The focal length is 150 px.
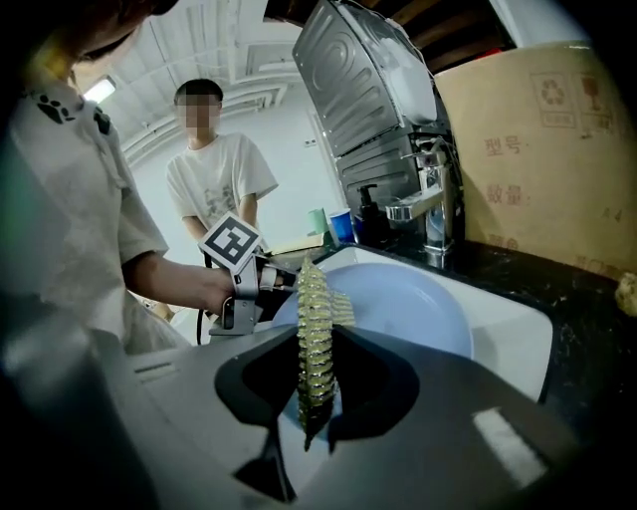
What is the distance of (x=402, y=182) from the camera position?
0.54 meters

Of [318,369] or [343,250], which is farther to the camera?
[343,250]

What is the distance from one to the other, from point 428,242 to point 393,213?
137mm

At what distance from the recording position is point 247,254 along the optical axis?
0.19m

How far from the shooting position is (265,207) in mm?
1996

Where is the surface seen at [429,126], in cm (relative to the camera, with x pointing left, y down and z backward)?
(-42.5, -49.2, -41.9)

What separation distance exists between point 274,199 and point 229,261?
2.07 meters

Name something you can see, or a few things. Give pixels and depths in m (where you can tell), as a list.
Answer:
- plate [408,309]
- scrubber [314,339]: 0.083 m

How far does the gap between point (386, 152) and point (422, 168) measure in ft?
1.39

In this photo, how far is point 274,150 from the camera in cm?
186.9

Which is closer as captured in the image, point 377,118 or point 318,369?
point 318,369

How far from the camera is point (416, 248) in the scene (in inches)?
10.91

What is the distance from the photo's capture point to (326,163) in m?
2.25

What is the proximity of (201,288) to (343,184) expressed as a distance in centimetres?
87.8

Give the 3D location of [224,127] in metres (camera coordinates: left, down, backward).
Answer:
(1.319, -1.648, -1.467)

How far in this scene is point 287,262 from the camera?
440 millimetres

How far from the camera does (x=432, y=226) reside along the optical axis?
23.1cm
